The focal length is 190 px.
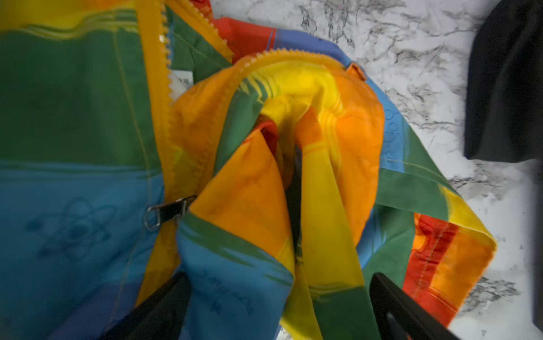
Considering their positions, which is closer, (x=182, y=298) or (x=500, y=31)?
(x=182, y=298)

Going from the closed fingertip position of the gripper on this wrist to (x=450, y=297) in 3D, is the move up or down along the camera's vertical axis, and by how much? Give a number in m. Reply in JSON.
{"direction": "down", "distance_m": 0.026}

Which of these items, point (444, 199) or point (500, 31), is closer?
point (444, 199)

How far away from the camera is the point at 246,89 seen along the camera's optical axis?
0.09 metres

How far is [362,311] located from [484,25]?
278 mm

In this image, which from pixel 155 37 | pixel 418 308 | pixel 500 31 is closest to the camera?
pixel 418 308

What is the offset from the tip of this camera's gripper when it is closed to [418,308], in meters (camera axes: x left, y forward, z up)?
(-0.051, -0.027, 0.006)

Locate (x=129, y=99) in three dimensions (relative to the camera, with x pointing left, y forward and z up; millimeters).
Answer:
(67, 85, 31)

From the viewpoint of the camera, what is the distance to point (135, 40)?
0.281 feet

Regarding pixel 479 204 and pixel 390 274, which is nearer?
pixel 390 274

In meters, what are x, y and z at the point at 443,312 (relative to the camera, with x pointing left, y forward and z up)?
(-0.110, 0.126, -0.087)

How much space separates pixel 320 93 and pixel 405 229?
0.327 ft

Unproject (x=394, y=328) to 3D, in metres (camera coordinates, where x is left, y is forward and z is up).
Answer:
(-0.045, 0.073, -0.056)

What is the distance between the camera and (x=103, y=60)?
0.08 meters

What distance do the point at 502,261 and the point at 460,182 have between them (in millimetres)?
77

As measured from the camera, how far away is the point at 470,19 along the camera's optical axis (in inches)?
7.65

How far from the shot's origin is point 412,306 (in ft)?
0.22

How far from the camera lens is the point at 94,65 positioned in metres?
0.08

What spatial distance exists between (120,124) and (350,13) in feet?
0.68

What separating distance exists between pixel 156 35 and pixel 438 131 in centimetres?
22.8

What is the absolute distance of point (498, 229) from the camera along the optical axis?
17.5cm

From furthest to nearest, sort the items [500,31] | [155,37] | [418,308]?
[500,31] → [155,37] → [418,308]

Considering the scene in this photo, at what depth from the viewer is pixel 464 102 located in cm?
18.4

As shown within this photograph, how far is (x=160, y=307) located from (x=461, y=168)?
0.807ft

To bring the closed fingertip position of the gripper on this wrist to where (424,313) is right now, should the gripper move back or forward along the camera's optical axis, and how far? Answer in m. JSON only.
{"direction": "back", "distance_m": 0.029}

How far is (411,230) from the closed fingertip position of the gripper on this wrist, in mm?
98

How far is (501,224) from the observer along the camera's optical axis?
0.577 feet
